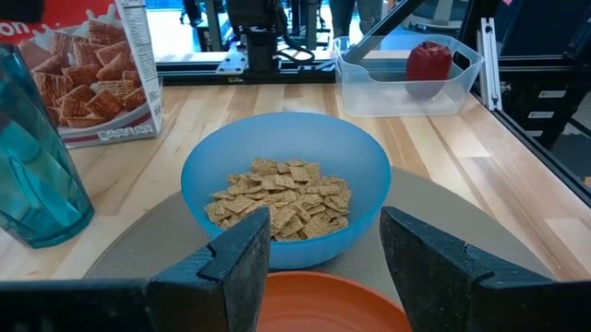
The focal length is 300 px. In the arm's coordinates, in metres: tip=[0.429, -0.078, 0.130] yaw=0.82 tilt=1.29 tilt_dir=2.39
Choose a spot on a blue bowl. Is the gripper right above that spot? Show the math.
Blue bowl: pixel (287, 188)
Where the gripper would land: below the picture
Gap right in the picture ≈ -0.022 m
Gap up in the picture ≈ 0.139 m
Picture right, in the arm's axes = (cos(yaw), sin(yaw)) = (cos(0.82), sin(0.82)) = (0.682, 0.731)
Picture up, in the arm's axes = (-sin(yaw), cos(yaw)) = (-0.731, 0.682)
Move = gap right * picture right + gap up * picture up = -0.022 * (0.682, 0.731) + 0.139 * (-0.731, 0.682) = (-0.117, 0.079) m
New position = tip + move = (0.429, -0.078) + (-0.117, 0.079) = (0.312, 0.001) m
Distance to move = sqrt((-0.117)^2 + 0.079^2) = 0.141 m
Lined up (within 0.02 m)? 0.141 >= 0.02, so no
